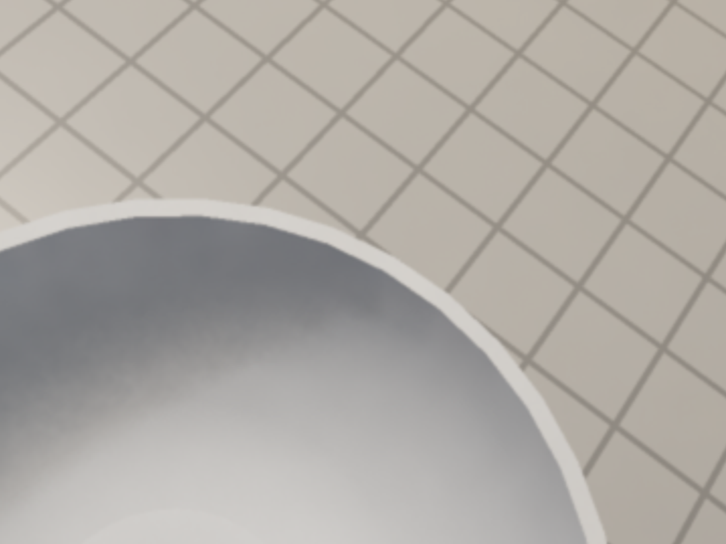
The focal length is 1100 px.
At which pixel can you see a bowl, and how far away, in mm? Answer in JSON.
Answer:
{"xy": [162, 494], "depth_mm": 203}

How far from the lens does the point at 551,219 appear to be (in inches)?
9.73

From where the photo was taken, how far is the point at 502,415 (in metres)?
0.18

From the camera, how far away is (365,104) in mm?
251

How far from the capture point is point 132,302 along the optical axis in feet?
0.62

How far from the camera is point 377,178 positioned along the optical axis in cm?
24.3

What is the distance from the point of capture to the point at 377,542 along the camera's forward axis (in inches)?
7.89

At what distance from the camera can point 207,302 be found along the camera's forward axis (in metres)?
0.19
